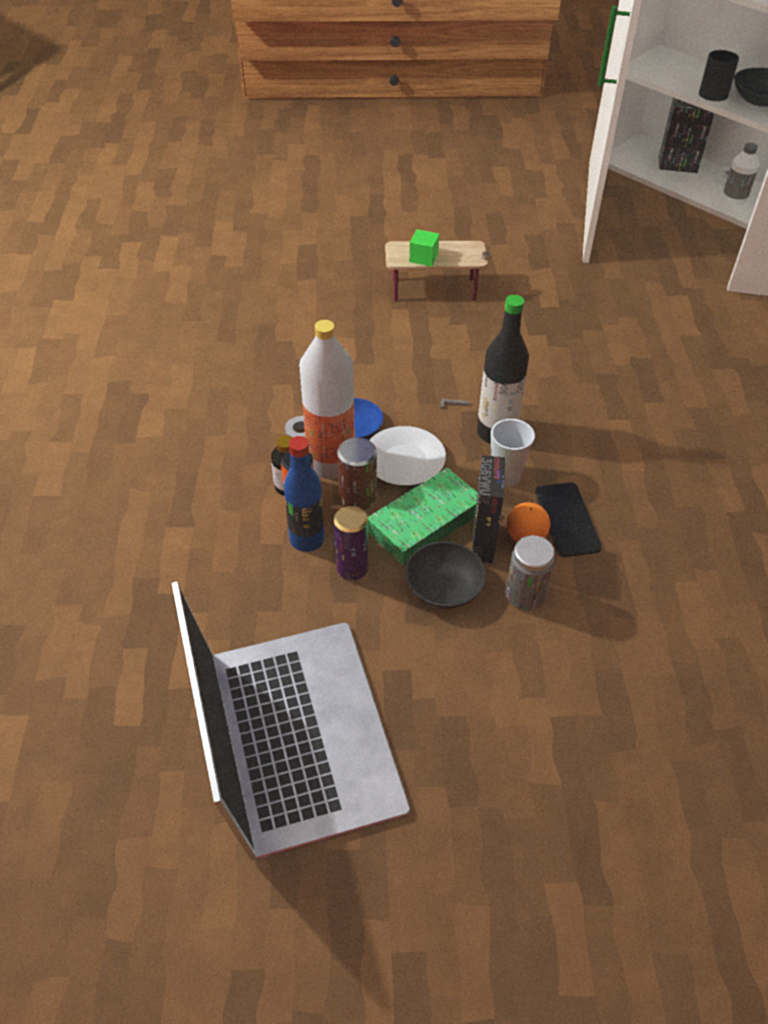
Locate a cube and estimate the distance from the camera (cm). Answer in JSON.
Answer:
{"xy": [424, 248], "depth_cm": 193.1}

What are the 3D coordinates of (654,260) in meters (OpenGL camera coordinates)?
(0.616, 0.573, -2.140)

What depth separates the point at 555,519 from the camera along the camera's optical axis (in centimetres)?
162.6

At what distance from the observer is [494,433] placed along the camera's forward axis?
164.3 centimetres

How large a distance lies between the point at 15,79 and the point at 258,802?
2335 millimetres

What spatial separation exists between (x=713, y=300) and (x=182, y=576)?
4.236 ft

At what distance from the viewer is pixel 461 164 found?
2407 millimetres

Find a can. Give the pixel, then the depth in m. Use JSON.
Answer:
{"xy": [357, 473], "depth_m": 1.569}

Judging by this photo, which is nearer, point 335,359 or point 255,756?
point 255,756

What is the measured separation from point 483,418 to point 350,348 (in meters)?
0.365

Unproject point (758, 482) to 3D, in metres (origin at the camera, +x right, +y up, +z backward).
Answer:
(0.676, 0.053, -1.697)

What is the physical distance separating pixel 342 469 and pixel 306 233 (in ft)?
2.819

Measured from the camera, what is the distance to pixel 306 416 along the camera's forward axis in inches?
63.12

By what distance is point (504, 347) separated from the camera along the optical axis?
159.7 cm

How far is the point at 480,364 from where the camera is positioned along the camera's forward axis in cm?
190.2

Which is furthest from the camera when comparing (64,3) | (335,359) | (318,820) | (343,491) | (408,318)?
(64,3)

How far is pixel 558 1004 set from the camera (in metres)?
1.138

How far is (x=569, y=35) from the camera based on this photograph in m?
2.912

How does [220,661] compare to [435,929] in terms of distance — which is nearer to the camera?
[435,929]
